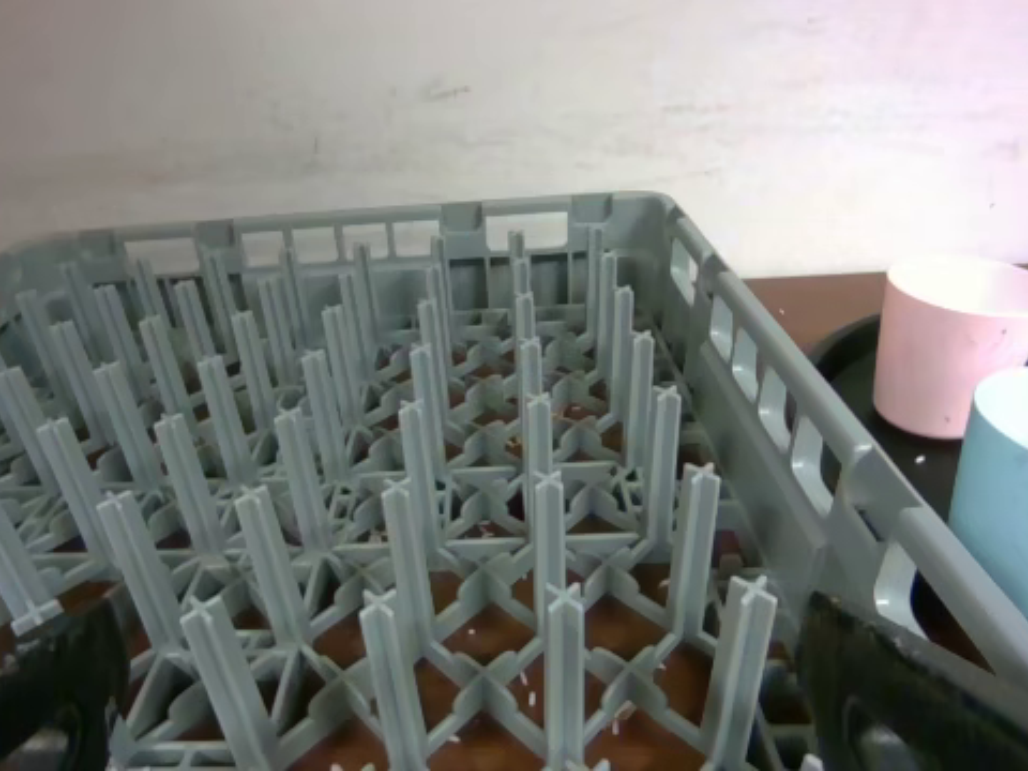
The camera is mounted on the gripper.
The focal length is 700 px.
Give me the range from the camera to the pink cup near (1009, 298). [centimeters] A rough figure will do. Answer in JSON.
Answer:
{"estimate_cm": 37}
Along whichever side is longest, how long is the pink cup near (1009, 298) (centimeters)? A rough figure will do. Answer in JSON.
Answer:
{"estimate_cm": 10}
